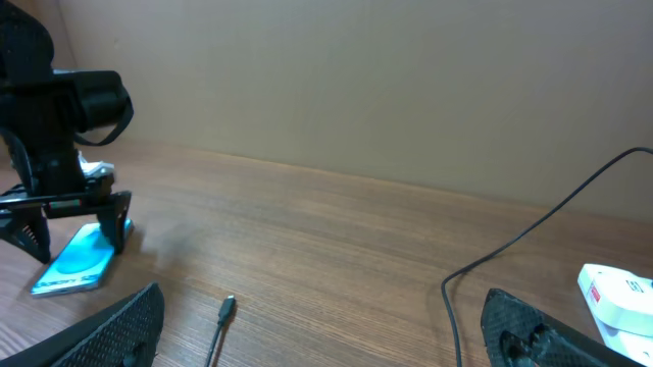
(1) Work out how far left or right the phone is from the claw. [cm]
Solution: Probably 28.7 centimetres to the left.
(2) What's the approach-axis offset to the phone from the fingertips (cm)?
Solution: 22.4 centimetres forward.
